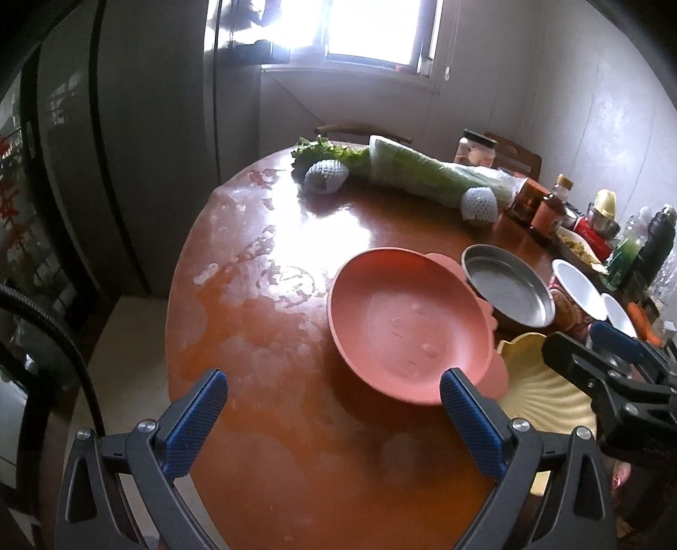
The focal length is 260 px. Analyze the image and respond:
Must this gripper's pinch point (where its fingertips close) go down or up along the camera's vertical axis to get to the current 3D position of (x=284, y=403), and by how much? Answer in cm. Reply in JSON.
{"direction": "down", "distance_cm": 3.8}

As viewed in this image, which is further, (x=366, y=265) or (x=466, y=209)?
(x=466, y=209)

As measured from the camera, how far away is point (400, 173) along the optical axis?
15.08 inches

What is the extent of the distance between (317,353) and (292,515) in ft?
0.392

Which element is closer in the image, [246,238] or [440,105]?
[246,238]

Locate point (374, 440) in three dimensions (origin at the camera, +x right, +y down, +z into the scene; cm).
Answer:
(2.5, 9.6, 15.2)

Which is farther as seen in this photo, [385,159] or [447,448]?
[385,159]

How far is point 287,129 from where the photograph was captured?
113.4 cm

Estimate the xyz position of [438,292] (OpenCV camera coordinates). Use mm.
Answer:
(97, -3, 235)

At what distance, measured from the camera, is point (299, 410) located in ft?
0.530

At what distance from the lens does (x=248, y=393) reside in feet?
0.539

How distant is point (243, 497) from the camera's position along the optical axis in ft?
0.376

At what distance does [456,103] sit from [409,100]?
271mm

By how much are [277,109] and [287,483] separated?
4.690 feet

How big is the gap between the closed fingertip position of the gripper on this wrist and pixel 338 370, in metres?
0.059

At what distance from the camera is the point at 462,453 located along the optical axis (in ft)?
0.479

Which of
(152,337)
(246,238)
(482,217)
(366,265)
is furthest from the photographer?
(152,337)

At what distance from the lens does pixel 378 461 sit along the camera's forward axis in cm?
14.2

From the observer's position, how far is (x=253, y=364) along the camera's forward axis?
0.180 metres

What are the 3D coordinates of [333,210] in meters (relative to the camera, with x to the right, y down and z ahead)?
(-0.005, -0.119, 0.348)

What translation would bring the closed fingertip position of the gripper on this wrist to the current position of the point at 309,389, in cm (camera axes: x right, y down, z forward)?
(-1.8, 3.0, 4.3)

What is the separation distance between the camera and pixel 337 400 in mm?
170

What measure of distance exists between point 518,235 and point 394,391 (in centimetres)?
43.1

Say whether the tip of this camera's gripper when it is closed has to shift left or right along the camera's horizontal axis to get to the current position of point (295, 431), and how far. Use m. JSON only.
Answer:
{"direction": "left", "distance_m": 0.026}

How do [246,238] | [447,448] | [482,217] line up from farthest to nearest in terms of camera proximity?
[482,217] > [246,238] > [447,448]

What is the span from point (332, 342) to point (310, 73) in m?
1.352

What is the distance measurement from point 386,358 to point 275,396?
0.285 ft
